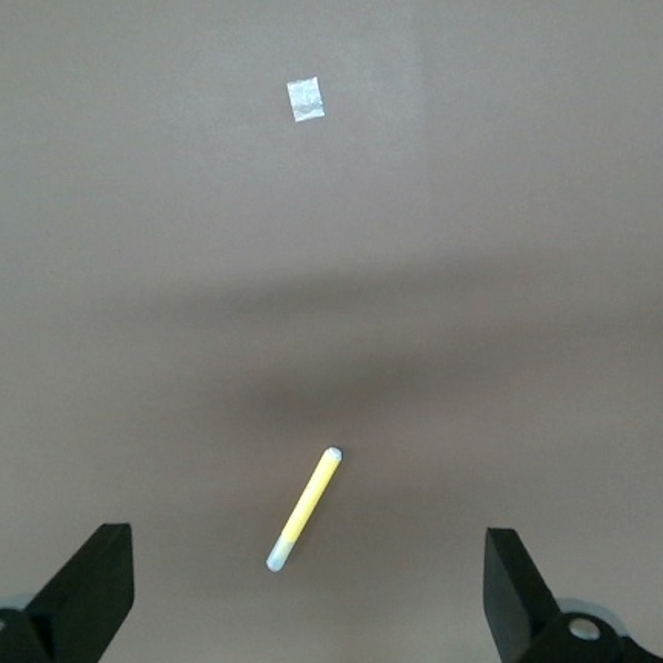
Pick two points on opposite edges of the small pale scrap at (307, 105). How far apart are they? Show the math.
Real size ≈ 2.9 cm
Endpoints: (302, 81), (310, 119)
Size in the image = √((310 - 302)² + (119 - 81)²) = 39 px
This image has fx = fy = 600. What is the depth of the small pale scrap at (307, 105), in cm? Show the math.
Distance from the camera = focal length × real size / size in the image = 600 × 2.9 / 39 = 44.6 cm
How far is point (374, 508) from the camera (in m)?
0.55
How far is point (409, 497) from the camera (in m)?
0.55
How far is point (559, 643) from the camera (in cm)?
10.0
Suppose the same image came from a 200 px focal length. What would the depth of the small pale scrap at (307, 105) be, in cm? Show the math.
Distance from the camera = focal length × real size / size in the image = 200 × 2.9 / 39 = 14.9 cm
